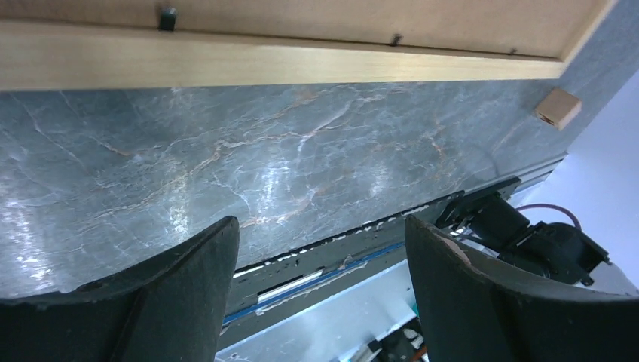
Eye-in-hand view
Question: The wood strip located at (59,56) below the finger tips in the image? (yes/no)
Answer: no

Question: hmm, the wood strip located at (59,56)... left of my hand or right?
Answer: left

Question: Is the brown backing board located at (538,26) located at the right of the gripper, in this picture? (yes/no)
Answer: yes

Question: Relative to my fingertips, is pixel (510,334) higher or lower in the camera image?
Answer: lower

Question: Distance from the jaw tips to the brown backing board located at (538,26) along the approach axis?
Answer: ~6.1 inches

